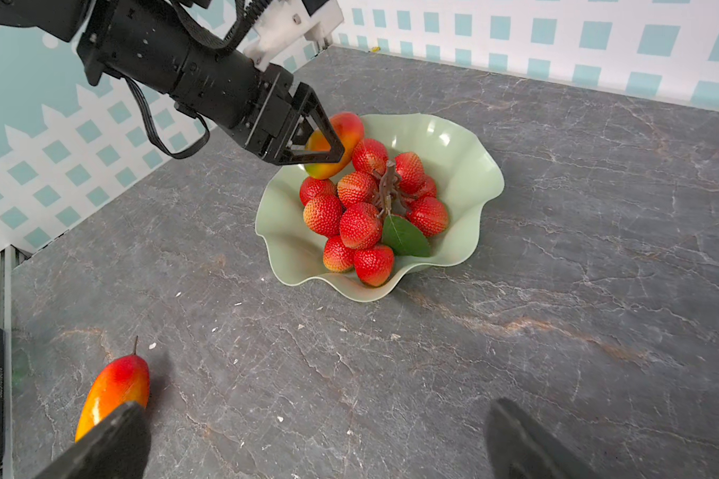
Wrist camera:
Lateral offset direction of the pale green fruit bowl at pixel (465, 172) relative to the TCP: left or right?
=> Right, judging by the image.
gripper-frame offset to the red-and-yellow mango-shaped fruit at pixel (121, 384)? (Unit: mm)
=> The gripper should go 166 millimeters to the left, 169 millimeters down and 157 millimeters forward.
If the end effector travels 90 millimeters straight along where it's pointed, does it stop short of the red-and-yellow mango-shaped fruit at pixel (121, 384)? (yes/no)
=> yes
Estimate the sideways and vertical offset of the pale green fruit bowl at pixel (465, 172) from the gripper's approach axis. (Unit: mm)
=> To center the pale green fruit bowl at pixel (465, 172) on the tool axis, the gripper moves 145 millimeters to the right and 25 millimeters down.
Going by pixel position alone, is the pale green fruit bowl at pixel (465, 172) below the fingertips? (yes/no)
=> No.
